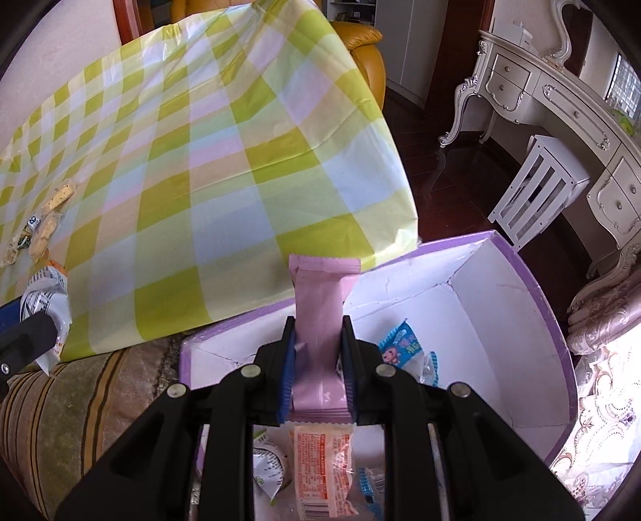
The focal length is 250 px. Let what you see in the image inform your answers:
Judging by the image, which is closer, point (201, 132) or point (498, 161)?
point (201, 132)

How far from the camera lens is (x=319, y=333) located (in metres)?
0.107

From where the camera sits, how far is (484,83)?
2.421ft

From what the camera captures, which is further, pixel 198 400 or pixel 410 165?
pixel 410 165

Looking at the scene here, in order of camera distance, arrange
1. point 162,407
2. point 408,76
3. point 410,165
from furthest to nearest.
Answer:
point 408,76
point 410,165
point 162,407

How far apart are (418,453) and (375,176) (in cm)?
17.3

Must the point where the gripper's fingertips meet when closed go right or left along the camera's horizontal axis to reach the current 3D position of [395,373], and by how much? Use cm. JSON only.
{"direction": "right", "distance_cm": 2.5}

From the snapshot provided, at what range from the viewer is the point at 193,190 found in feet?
0.608

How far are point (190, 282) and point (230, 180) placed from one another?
0.094 metres

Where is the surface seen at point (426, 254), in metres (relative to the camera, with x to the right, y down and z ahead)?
(0.090, -0.008, 0.194)

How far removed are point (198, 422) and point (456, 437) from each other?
77mm

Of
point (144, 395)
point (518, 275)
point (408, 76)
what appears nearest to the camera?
point (144, 395)

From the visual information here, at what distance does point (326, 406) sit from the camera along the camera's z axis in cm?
9.9

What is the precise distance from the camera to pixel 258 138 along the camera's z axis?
0.703 ft

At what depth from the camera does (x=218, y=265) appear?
0.151m

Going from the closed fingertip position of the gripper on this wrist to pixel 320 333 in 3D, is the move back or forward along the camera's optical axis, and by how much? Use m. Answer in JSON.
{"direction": "back", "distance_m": 0.022}

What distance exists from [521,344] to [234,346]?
0.295 m

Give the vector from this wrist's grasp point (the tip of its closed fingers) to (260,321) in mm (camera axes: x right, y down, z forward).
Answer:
(-44, 5, 43)

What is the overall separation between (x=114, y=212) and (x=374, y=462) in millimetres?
361

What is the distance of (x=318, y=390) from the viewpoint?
101mm

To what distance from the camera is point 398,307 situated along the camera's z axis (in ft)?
0.915

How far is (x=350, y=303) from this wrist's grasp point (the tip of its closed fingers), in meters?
0.108

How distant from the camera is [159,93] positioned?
11.57 inches

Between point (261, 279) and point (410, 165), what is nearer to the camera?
point (261, 279)

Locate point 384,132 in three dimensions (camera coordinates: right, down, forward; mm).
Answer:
(50, -100, 165)

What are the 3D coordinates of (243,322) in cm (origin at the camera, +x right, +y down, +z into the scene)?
(-5.3, 4.1, 16.3)

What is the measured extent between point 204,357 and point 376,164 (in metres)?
0.200
